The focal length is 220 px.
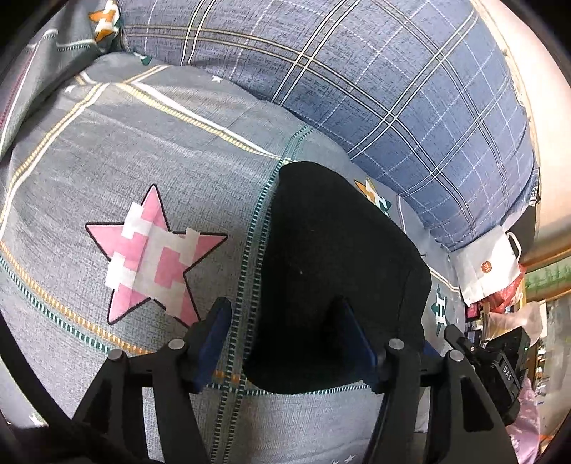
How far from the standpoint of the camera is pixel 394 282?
6.73 inches

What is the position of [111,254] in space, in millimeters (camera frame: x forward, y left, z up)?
(113, 116, -6)

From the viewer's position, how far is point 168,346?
2.82 inches

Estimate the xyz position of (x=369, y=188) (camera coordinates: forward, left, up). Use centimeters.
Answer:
(33.0, -13.8, 9.2)

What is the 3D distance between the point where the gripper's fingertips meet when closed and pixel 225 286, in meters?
0.047

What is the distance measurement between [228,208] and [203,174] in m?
0.037

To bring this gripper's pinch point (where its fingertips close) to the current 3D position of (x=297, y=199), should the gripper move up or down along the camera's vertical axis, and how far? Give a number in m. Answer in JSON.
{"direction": "up", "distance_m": 0.066}

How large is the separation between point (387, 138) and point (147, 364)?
0.394 metres

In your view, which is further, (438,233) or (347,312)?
(438,233)

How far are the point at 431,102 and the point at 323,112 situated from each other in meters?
0.186

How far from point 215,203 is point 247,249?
0.045m

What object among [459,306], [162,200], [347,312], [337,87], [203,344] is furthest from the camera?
[459,306]

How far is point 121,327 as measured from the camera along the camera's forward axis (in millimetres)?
104

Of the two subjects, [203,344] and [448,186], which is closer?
[203,344]

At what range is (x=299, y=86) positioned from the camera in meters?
0.247

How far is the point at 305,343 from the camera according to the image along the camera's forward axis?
11.7 centimetres

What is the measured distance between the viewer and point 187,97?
0.591 feet

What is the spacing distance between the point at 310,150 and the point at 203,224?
0.170 m

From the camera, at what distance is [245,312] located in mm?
152

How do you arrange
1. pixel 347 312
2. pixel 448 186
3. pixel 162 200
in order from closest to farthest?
pixel 347 312 → pixel 162 200 → pixel 448 186

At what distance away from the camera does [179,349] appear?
7.0cm

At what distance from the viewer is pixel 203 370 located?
0.227ft

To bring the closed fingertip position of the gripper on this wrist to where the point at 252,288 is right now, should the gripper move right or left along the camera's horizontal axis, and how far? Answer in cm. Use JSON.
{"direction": "left", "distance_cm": 2.4}

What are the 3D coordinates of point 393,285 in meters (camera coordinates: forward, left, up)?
(0.169, -0.093, -0.035)

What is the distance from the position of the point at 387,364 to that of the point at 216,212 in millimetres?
151

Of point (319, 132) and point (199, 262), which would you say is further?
point (319, 132)

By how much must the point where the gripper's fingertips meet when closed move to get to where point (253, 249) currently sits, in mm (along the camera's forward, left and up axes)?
(41, 24, 31)
